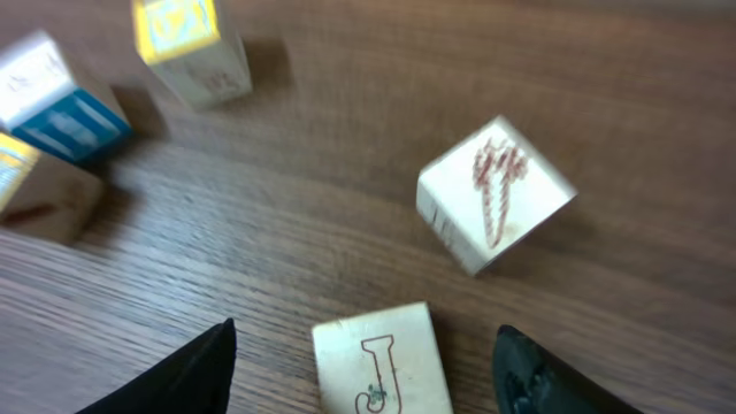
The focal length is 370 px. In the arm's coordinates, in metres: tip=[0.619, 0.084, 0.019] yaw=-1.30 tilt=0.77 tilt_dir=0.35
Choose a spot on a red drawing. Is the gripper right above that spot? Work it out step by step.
Red drawing: pixel (376, 345)
Where the gripper would land: (363, 343)
Offset right in the image ≈ 0.003 m
Offset up in the image ≈ 0.000 m
Image right, in the arm's axes = (cos(yaw), sin(yaw)) = (cos(-1.30), sin(-1.30)) = (0.267, -0.964)
Image up, in the arm's axes = (-sin(yaw), cos(yaw)) = (0.964, 0.267)
Move = offset right * image right + offset up * image up = 0.003 * (0.267, -0.964) + 0.000 * (0.964, 0.267) = (0.001, -0.003) m
New position = tip + move = (0.619, 0.084) + (0.001, -0.003) = (0.620, 0.081) m
Length of the move = sqrt(0.001^2 + (-0.003)^2) = 0.003 m
Lined up (within 0.02 m)? 0.003 < 0.02, so yes
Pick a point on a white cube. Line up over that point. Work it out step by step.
White cube: pixel (491, 189)
Where the gripper would land: (363, 343)
Offset right in the image ≈ 0.035 m
Offset up in the image ≈ 0.040 m
Image right, in the arm's axes = (cos(yaw), sin(yaw)) = (cos(-1.30), sin(-1.30)) = (0.267, -0.964)
Image up, in the arm's axes = (-sin(yaw), cos(yaw)) = (0.964, 0.267)
Move = offset right * image right + offset up * image up = 0.035 * (0.267, -0.964) + 0.040 * (0.964, 0.267) = (0.048, -0.023) m
New position = tip + move = (0.619, 0.084) + (0.048, -0.023) = (0.667, 0.061) m
Length of the move = sqrt(0.048^2 + (-0.023)^2) = 0.053 m
Lined up before moving (within 0.02 m)? 0.053 >= 0.02, so no
